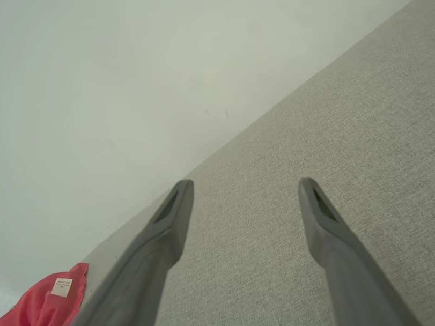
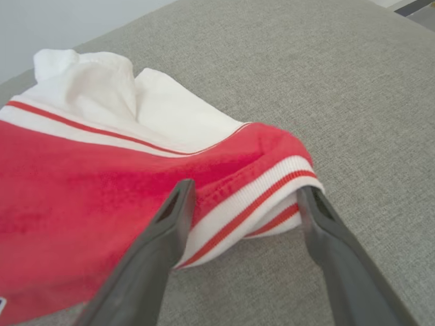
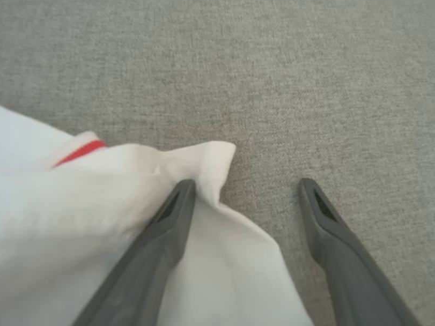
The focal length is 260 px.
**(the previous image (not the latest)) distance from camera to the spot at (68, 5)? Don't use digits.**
four hundred fifty-four millimetres

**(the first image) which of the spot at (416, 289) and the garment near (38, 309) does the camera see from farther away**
the garment near (38, 309)

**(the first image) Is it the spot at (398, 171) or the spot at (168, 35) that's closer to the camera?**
the spot at (398, 171)

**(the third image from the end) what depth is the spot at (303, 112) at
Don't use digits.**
three hundred thirty-eight millimetres

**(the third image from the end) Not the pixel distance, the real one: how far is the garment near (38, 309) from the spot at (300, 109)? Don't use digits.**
five hundred twenty-eight millimetres

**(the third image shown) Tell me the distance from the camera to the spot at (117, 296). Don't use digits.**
sixty-five millimetres

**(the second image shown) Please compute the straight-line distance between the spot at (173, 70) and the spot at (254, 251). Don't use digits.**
one hundred seventy-one millimetres

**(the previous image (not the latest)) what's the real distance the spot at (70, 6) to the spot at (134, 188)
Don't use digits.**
four hundred fifty-three millimetres

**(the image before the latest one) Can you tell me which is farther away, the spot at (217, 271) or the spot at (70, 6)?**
the spot at (70, 6)

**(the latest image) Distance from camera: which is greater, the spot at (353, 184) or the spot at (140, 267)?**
the spot at (353, 184)

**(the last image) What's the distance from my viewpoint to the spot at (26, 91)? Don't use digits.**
one hundred thirteen millimetres

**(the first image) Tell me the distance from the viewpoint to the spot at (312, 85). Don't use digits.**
three hundred eighty-four millimetres

